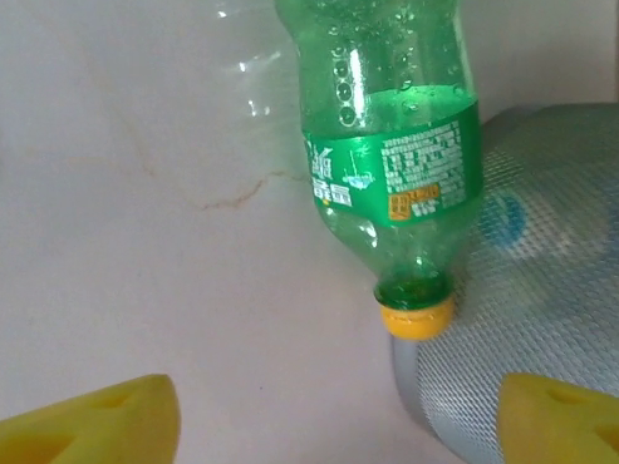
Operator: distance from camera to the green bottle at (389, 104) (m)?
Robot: 0.144
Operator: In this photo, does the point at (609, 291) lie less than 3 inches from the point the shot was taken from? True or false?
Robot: False.
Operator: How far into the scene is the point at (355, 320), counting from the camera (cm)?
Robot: 23.0
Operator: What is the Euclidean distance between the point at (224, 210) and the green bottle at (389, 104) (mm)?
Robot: 70
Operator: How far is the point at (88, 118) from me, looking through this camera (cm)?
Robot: 14.5
